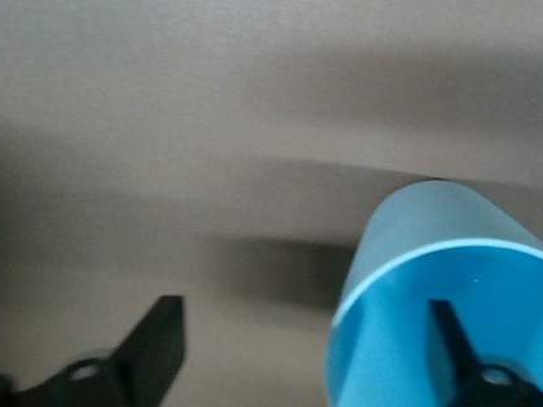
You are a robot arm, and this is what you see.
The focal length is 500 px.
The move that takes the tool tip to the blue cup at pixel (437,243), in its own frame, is 35 mm to the right, 42 mm up and 39 mm back.
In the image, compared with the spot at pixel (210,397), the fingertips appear higher.
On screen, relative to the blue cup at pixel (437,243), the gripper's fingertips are lower.
